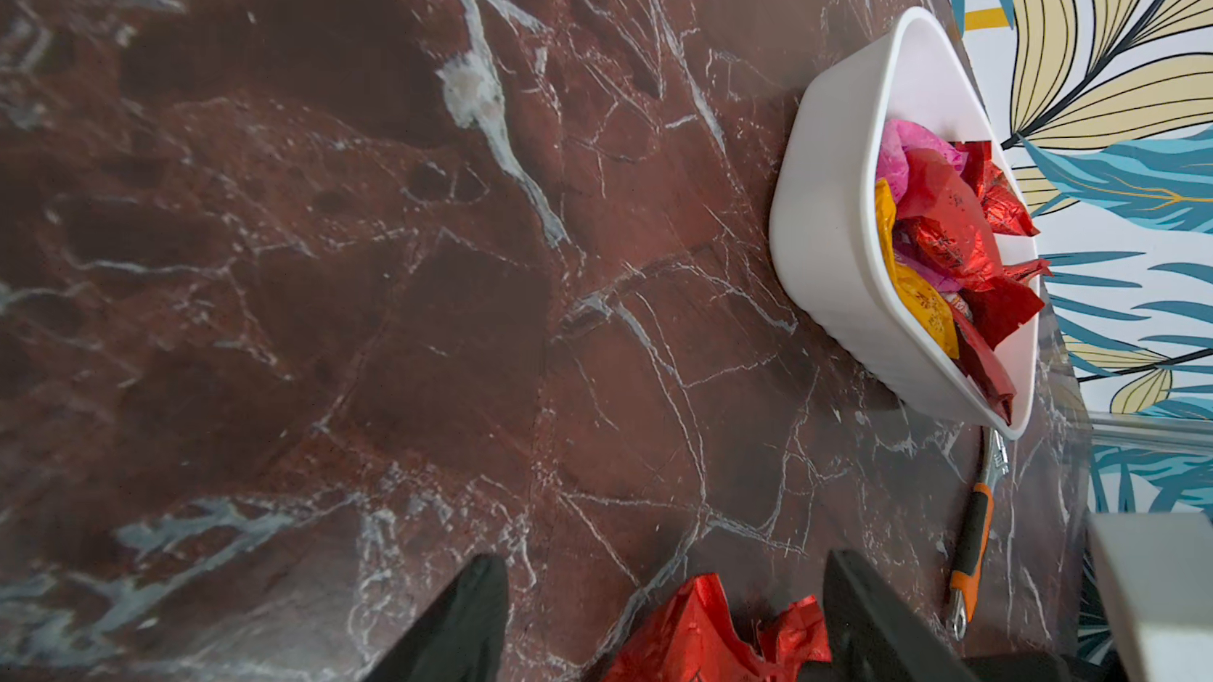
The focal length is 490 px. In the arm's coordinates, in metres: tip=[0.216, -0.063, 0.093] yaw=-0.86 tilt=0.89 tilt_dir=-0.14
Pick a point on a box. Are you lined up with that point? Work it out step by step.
Box: at (822, 224)
Where the gripper would land if lowered straight down: (485, 477)
Error right in the picture ~ 0.134 m
Error up in the picture ~ 0.089 m
Picture right, in the arm's axes = (cos(yaw), sin(yaw)) = (cos(-0.86), sin(-0.86)) = (0.652, -0.758)
Picture up, in the arm's axes = (-sin(yaw), cos(yaw)) = (0.758, 0.652)
Move = error right * picture right + error up * picture up = 0.134 * (0.652, -0.758) + 0.089 * (0.758, 0.652) = (0.155, -0.044) m
Goal = tip + move = (0.216, -0.063) + (0.155, -0.044) = (0.371, -0.107) m
Distance to move = sqrt(0.155**2 + (-0.044)**2) = 0.161 m
Lined up (within 0.02 m)? 0.161 >= 0.02, so no
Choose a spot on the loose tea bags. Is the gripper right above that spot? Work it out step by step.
Loose tea bags: at (692, 662)
Where the gripper would land if lowered straight down: (485, 477)
Error right in the picture ~ 0.054 m
Error up in the picture ~ -0.058 m
Picture right, in the arm's axes = (cos(yaw), sin(yaw)) = (cos(-0.86), sin(-0.86)) = (0.652, -0.758)
Picture up, in the arm's axes = (-sin(yaw), cos(yaw)) = (0.758, 0.652)
Move = error right * picture right + error up * picture up = 0.054 * (0.652, -0.758) + (-0.058) * (0.758, 0.652) = (-0.009, -0.079) m
Goal = tip + move = (0.216, -0.063) + (-0.009, -0.079) = (0.207, -0.142) m
Distance to move = sqrt((-0.009)**2 + (-0.079)**2) = 0.080 m
Lined up (within 0.02 m)? 0.080 >= 0.02, so no
